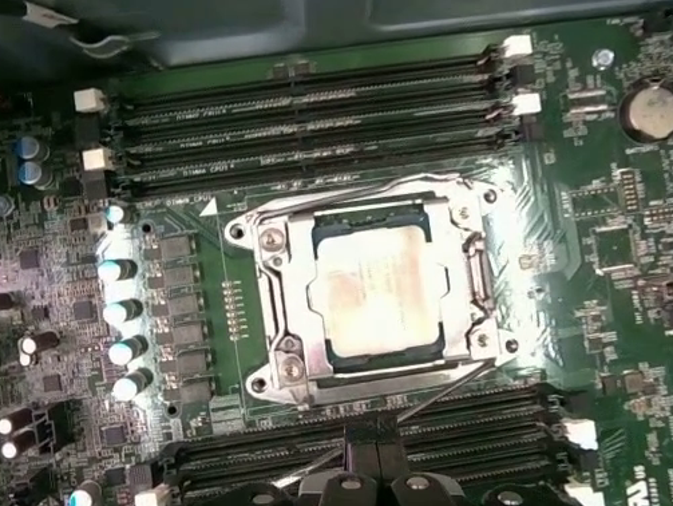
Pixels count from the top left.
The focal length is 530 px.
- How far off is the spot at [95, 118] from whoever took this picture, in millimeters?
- 175 mm
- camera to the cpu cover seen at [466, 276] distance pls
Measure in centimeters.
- 19.1 cm
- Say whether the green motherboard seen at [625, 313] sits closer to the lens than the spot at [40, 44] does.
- no
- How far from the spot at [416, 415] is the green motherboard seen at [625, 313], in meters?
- 0.089 m
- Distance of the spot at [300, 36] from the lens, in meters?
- 0.186 m
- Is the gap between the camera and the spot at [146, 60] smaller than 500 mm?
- yes
